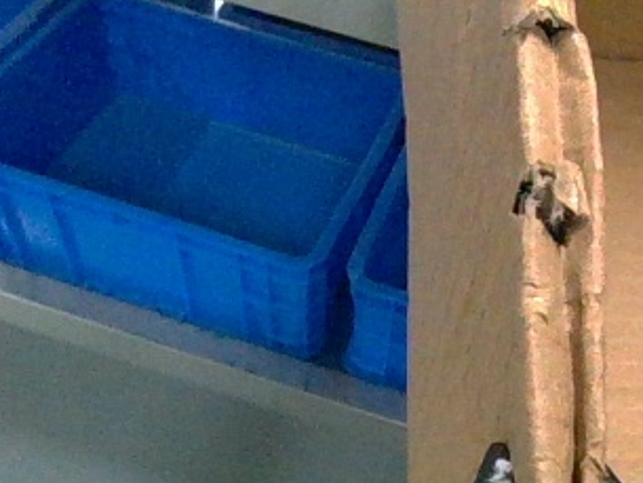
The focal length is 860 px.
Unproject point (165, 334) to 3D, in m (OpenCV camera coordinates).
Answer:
(-0.158, 0.097, 0.912)

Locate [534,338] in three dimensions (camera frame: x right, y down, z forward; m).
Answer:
(0.020, 0.009, 0.078)

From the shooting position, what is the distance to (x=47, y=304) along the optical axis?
932 mm

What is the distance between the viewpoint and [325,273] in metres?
0.805

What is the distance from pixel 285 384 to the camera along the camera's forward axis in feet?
2.799

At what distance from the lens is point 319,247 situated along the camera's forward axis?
809mm

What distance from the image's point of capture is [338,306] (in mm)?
871

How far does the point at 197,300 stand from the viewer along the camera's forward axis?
34.87 inches

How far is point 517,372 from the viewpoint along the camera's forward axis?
0.081 metres

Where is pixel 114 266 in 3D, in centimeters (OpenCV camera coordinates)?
(-20.4, 2.7, 90.0)

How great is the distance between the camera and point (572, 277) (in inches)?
3.21

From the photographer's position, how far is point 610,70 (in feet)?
1.078
